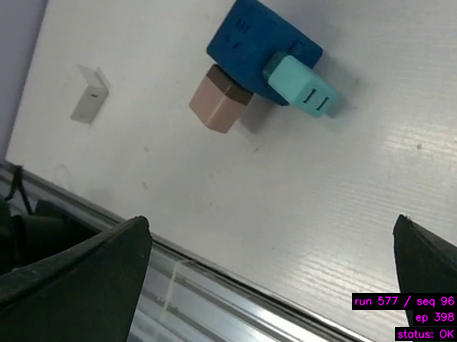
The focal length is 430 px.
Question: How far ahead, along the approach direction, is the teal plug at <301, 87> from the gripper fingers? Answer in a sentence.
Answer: The axial distance from the jaws to the teal plug at <301, 87> is 161 mm.

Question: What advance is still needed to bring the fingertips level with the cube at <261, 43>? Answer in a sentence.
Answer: The fingertips would come level with the cube at <261, 43> after a forward move of 199 mm.

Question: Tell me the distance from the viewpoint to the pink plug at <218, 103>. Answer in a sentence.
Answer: The estimated depth of the pink plug at <218, 103> from the camera is 348 mm.

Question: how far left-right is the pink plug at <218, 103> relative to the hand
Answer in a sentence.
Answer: Lining my fingers up with the pink plug at <218, 103> takes a sideways move of 51 mm left.

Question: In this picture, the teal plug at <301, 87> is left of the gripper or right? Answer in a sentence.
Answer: To reach the teal plug at <301, 87>, the hand has to go right.

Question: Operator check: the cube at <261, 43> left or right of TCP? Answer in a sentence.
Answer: In the photo, the cube at <261, 43> is found to the left of the gripper.

